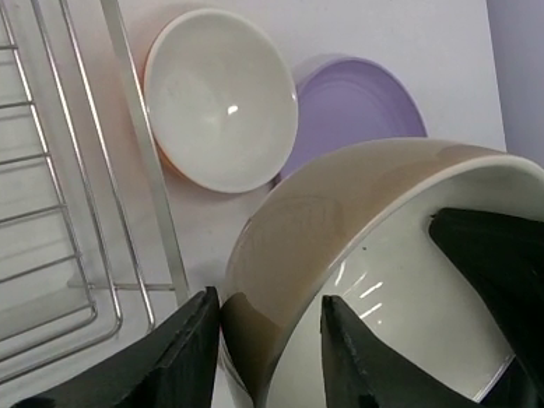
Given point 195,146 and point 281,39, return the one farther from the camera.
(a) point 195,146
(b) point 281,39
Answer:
b
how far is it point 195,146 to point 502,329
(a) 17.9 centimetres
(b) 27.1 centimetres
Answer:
b
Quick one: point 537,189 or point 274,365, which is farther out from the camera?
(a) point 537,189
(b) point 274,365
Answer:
a
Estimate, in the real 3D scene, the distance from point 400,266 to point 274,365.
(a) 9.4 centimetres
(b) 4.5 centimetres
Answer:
a
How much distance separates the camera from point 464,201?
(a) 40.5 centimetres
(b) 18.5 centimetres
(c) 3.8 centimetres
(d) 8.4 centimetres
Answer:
b
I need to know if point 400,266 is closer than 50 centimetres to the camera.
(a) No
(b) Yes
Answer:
b
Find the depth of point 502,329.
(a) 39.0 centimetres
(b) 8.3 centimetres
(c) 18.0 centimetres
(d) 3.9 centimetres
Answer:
c
